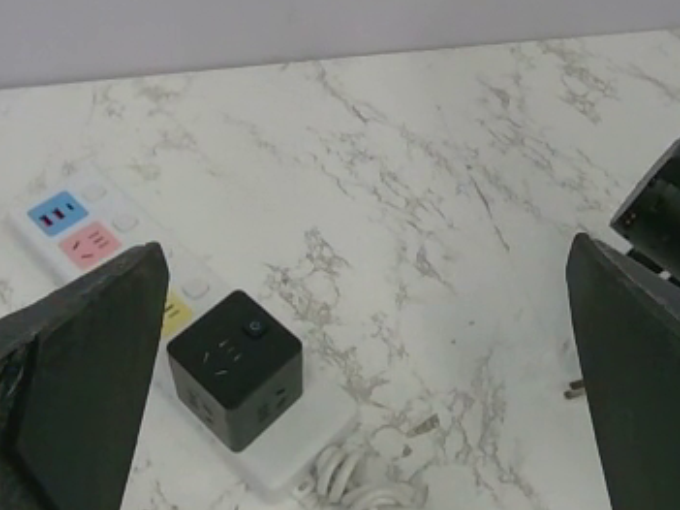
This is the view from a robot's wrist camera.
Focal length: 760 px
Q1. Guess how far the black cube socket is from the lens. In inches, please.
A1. ~17.0 in

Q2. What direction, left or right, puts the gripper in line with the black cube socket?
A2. left

